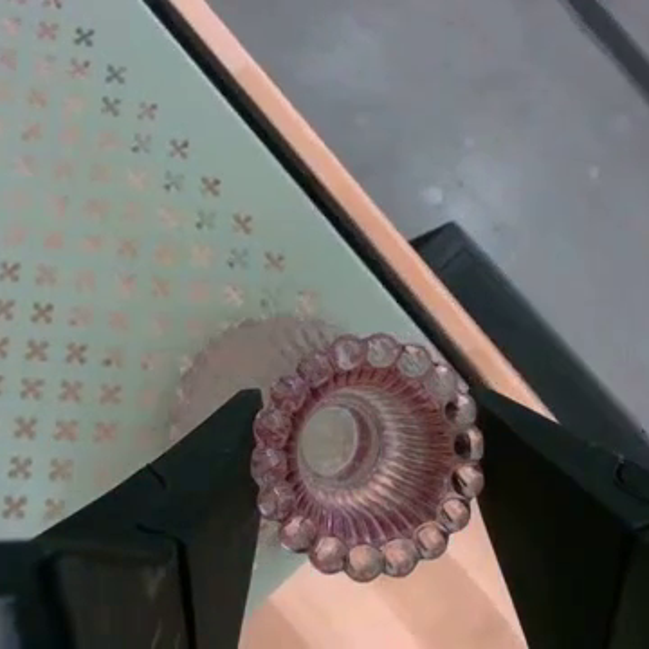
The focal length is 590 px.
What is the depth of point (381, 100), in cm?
122.7
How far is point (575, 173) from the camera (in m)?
1.274
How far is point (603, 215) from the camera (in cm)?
126.9
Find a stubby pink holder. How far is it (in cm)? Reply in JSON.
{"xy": [370, 442], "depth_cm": 11.2}
